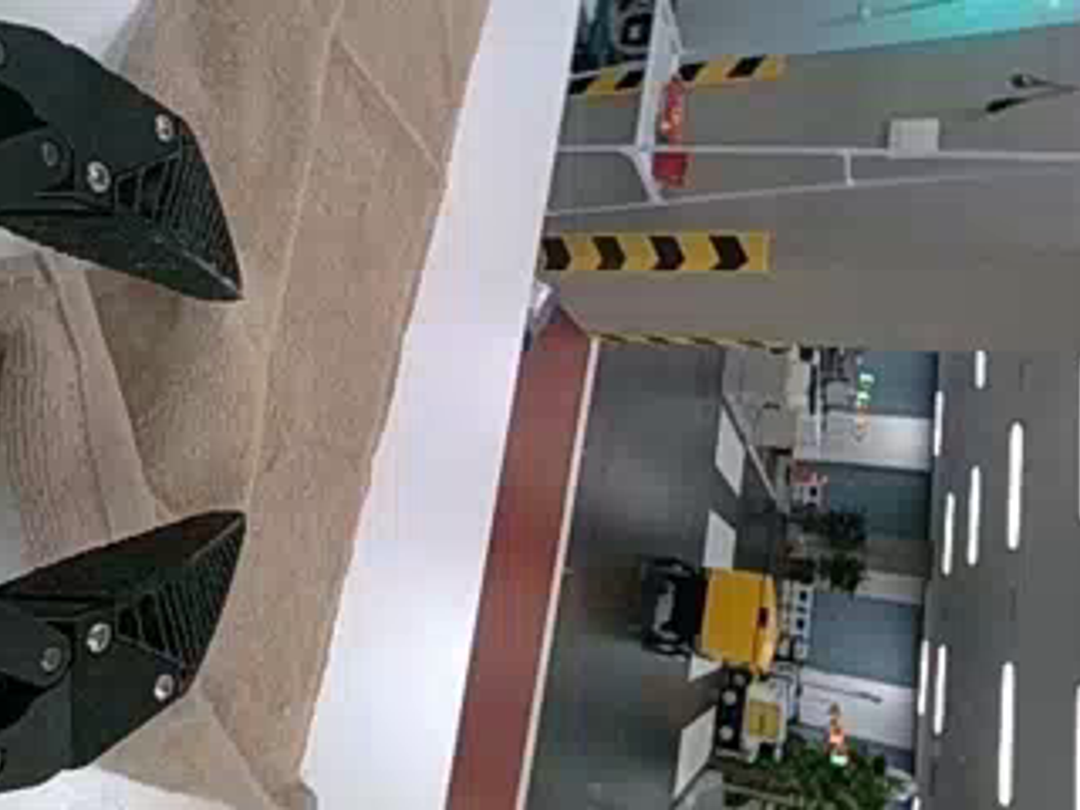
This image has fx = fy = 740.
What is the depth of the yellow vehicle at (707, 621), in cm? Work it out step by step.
Physical size ~ 53.1 cm
Edges: (703, 656), (715, 569)
Size in pixels = sqrt((715 - 703)**2 + (656 - 569)**2) = 88 px
Distance from the camera = focal length * physical size / size in pixels = 740 * 53.1 / 88 = 446.5 cm
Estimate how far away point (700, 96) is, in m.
2.378
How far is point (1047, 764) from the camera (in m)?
5.767
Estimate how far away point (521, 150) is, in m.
0.588
